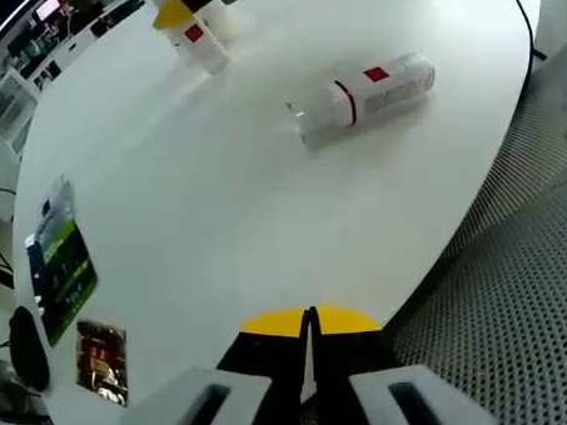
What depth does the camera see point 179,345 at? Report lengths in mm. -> Roughly 143mm.
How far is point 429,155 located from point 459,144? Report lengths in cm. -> Roughly 2.9cm.
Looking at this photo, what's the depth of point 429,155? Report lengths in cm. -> Roughly 15.9cm.
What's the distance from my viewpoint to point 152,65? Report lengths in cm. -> Roughly 32.1cm.
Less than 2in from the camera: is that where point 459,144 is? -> No.
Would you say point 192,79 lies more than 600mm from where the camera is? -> No.
